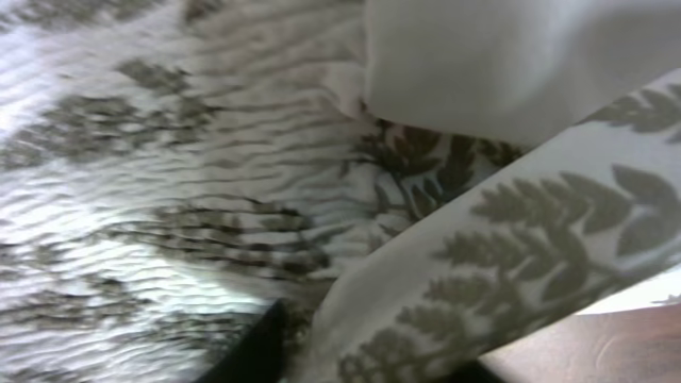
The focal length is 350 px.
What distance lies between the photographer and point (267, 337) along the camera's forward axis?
69 millimetres

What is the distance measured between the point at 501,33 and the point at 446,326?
0.186 ft

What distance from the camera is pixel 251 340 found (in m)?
0.07

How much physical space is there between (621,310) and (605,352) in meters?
0.01

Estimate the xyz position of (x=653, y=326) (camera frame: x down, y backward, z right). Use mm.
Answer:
(35, -90, 82)

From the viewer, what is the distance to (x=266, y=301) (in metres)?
0.10

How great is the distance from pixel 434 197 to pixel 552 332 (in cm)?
5.6

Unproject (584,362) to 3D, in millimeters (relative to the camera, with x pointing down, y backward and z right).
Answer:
(49, -98, 69)

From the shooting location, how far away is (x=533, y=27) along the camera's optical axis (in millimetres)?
67

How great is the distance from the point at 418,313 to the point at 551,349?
0.208 ft

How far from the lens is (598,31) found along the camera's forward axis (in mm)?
67

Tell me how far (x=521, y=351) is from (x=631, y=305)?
30mm

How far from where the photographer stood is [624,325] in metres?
0.09

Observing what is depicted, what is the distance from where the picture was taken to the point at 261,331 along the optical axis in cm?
7.1

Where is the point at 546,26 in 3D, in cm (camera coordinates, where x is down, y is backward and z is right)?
(-3.3, -6.7, 4.0)

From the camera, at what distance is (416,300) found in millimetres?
62

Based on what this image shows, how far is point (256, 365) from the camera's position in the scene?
6.0 cm
